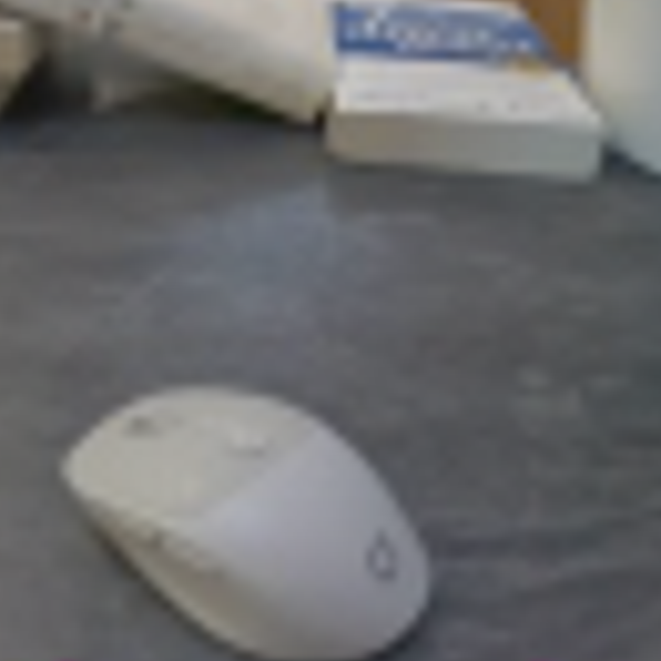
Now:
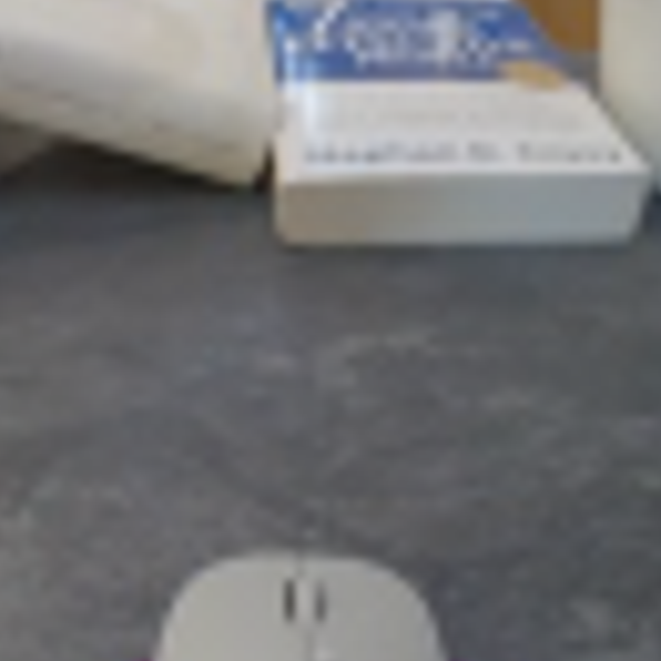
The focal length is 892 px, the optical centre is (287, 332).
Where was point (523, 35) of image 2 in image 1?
[528, 39]
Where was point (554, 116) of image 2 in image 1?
[541, 91]
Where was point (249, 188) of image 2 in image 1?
[310, 124]
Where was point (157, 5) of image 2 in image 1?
out of view
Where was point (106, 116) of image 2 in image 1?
[210, 60]
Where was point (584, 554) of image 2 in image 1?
[531, 346]
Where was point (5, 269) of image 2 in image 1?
[126, 159]
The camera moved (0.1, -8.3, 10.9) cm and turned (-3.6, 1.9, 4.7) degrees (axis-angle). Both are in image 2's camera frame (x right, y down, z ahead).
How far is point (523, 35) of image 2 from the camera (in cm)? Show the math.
Same point in image 1: (528, 39)
Lens distortion: too large to triangulate
Depth by eye ≈ 40.8 cm
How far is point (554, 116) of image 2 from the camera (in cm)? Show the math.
Same point in image 1: (541, 91)
Lens distortion: too large to triangulate
Depth by eye ≈ 34.3 cm
